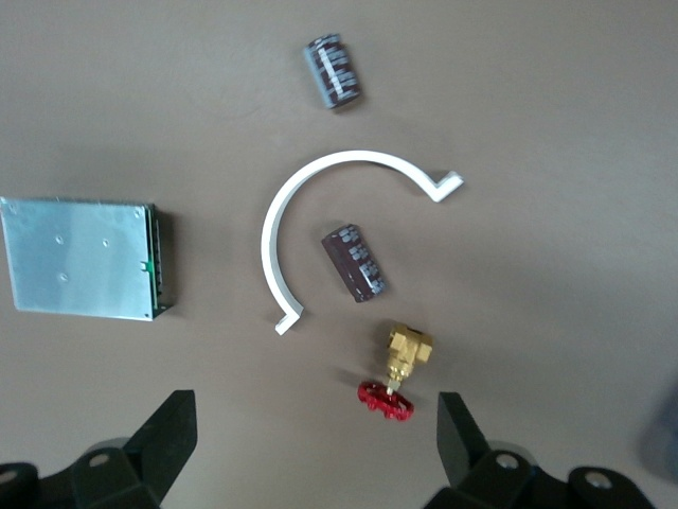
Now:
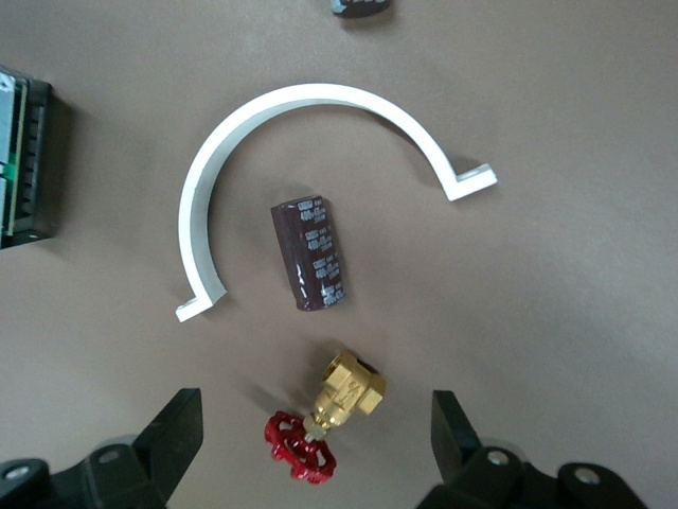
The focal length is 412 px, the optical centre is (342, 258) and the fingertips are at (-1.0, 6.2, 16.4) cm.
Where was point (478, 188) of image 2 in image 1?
[452, 188]
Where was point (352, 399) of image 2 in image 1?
[411, 354]
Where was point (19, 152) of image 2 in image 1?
[152, 252]
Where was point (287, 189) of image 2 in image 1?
[326, 225]
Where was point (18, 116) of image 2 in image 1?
[149, 229]
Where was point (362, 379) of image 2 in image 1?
[414, 339]
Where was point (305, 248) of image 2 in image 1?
[351, 260]
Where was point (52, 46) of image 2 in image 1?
[150, 178]
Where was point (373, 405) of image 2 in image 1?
[427, 354]
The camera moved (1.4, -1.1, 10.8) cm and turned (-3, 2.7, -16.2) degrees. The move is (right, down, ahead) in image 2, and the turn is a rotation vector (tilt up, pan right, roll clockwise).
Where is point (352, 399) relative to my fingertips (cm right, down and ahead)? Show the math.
Match in image 1: (411, 354)
Lens distortion: small
Corrected for the turn = (411, 354) rotated by (3, -2.7, 16.2) degrees = (365, 344)
Disparity in y = 344 - 399 = -55 px
Pixels from centre = 344 - 258 = 86 px
Depth = (focal length · move down - pixels from centre · move ahead) / disparity = (412 · (-1.1) - 86 · 10.8) / (-55) = (-453.2 - 928.8) / (-55) = -1382 / (-55) = 25.1 cm
Right of the camera = (x - centre x) · depth / focal length = (352 - 342) · 25.1 / 412 = 0.6 cm
Down from the camera = (y - centre y) · depth / focal length = (399 - 258) · 25.1 / 412 = 8.6 cm
Offset = (right, down, depth) - fingertips = (0.6, 8.6, 25.1) - (-1.0, 6.2, 16.4) = (1.6, 2.4, 8.7) cm
If I closed now, would that point be between the fingertips? no
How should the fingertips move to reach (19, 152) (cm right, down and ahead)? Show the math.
Match in image 1: (152, 252)
Lens distortion: small
Corrected for the turn = (152, 252) rotated by (3, -2.7, 16.2) degrees = (140, 173)
Disparity in x = 140 - 19 = 121 px
Pixels from centre = 140 - 342 = -202 px
Depth = (focal length · move right - pixels from centre · move ahead) / disparity = (412 · 1.4 - (-202) · 10.8) / 121 = (576.8 - (-2181.6)) / 121 = 2758.4 / 121 = 22.8 cm
Right of the camera ≈ -18.1 cm
Down from the camera ≈ -6.0 cm
Offset = (right, down, depth) - fingertips = (-18.1, -6.0, 22.8) - (-1.0, 6.2, 16.4) = (-17.1, -12.2, 6.4) cm
If I closed now, would that point be between the fingertips? no
